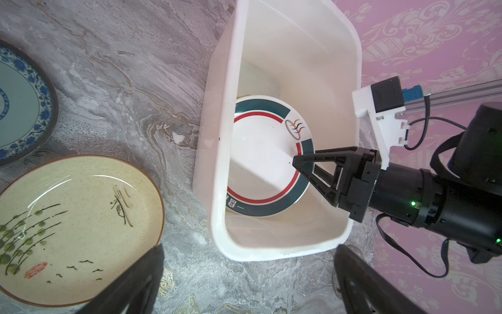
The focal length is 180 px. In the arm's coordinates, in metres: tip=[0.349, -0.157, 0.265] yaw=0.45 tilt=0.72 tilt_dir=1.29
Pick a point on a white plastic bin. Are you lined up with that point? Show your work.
White plastic bin: at (286, 54)
Where the gripper would land, going straight down: (173, 191)
Error right in the image ≈ 0.189 m
Error up in the image ≈ 0.245 m
Image right, in the arm's axes = (cos(yaw), sin(yaw)) = (cos(0.45), sin(0.45)) = (0.900, 0.435)
Image up, in the arm's axes = (-sin(yaw), cos(yaw)) = (-0.435, 0.900)
Move = error right * image right + error up * image up = 0.189 * (0.900, 0.435) + 0.245 * (-0.435, 0.900) = (0.064, 0.303) m
Target = tip + move = (0.349, -0.157) + (0.064, 0.303) = (0.413, 0.146) m
Distance to move = sqrt(0.064^2 + 0.303^2) = 0.310 m
Lined up (within 0.02 m)? 0.310 >= 0.02, so no
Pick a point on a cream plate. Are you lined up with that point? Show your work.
Cream plate: at (82, 209)
Where the gripper would land, going straight down: (173, 191)
Error right in the image ≈ -0.119 m
Error up in the image ≈ -0.014 m
Image right, in the arm's axes = (cos(yaw), sin(yaw)) = (cos(0.45), sin(0.45)) = (0.900, 0.435)
Image up, in the arm's axes = (-sin(yaw), cos(yaw)) = (-0.435, 0.900)
Move = error right * image right + error up * image up = -0.119 * (0.900, 0.435) + (-0.014) * (-0.435, 0.900) = (-0.101, -0.064) m
Target = tip + move = (0.349, -0.157) + (-0.101, -0.064) = (0.248, -0.221) m
Distance to move = sqrt((-0.101)^2 + (-0.064)^2) = 0.120 m
Lined up (within 0.02 m)? 0.120 >= 0.02, so no
